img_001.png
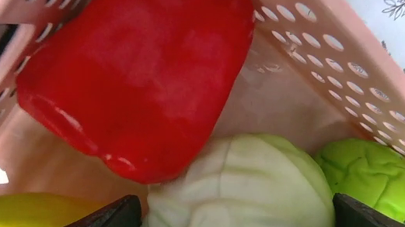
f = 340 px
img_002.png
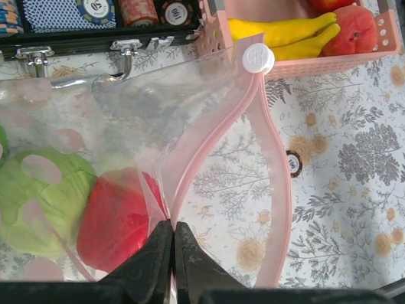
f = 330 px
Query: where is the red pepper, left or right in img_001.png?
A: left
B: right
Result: A
